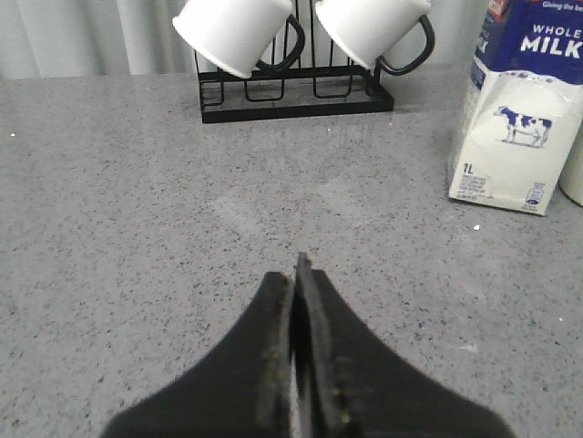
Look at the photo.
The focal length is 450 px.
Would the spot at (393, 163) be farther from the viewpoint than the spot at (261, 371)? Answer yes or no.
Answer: Yes
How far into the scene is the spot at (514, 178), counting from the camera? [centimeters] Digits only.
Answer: 35
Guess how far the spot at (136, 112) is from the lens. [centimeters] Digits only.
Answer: 52
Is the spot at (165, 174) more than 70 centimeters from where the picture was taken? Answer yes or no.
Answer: No
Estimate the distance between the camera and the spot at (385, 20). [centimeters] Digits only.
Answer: 44
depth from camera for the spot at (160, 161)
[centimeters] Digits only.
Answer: 43
